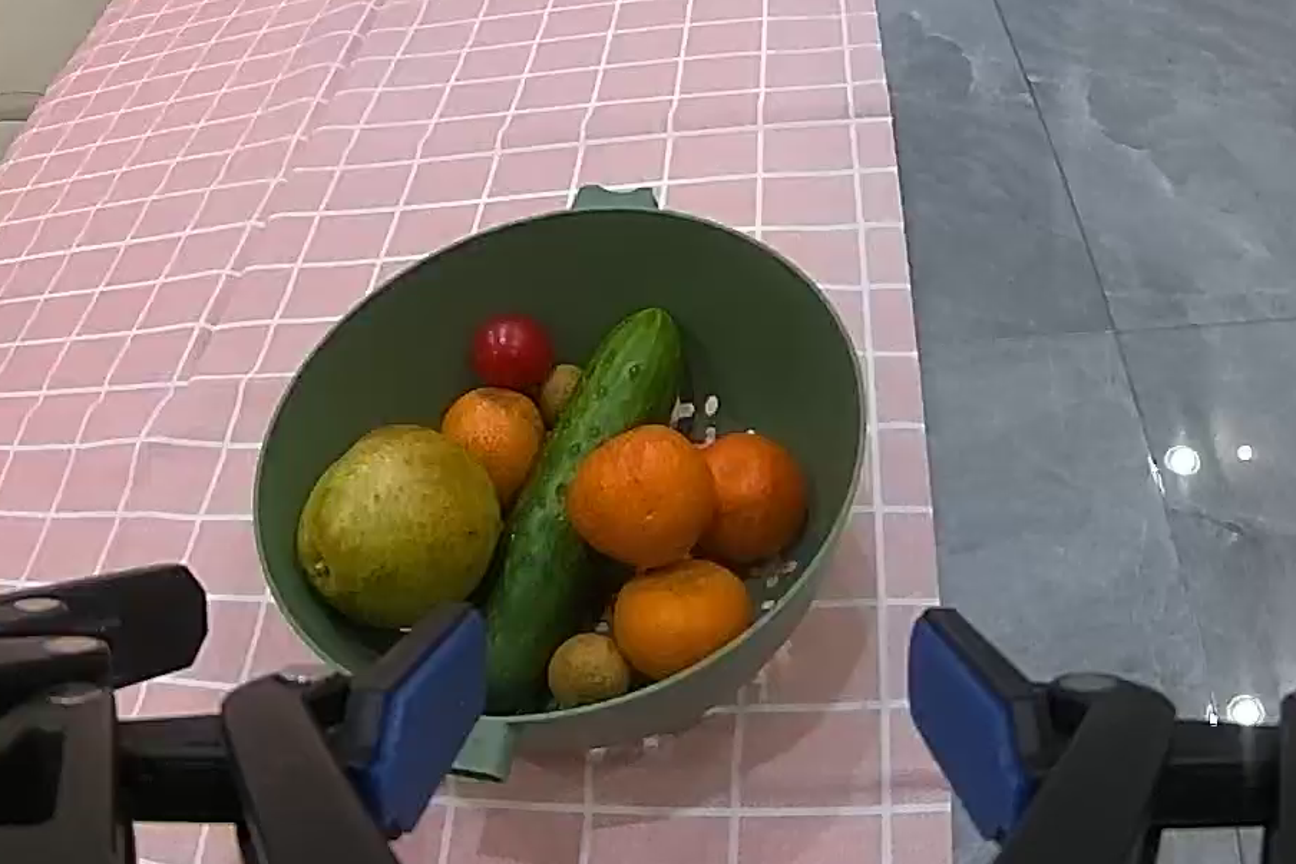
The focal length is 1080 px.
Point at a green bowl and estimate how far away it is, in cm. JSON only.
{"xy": [767, 348], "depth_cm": 37.6}
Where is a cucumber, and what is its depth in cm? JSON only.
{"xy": [631, 381], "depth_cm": 37.6}
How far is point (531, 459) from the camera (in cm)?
37.8
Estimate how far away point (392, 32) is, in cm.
67.6
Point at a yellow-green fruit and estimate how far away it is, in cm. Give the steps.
Position in the image: (400, 530)
Endpoints: (334, 463), (467, 596)
Size in pixels = √((467 - 334)² + (596 - 463)²) = 188 px
Physical size ≈ 5.8 cm
Depth = focal length × physical size / size in pixels = 1080 × 5.8 / 188 = 33.3 cm
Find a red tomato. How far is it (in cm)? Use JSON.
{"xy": [512, 356], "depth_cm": 39.1}
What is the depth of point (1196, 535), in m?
0.796
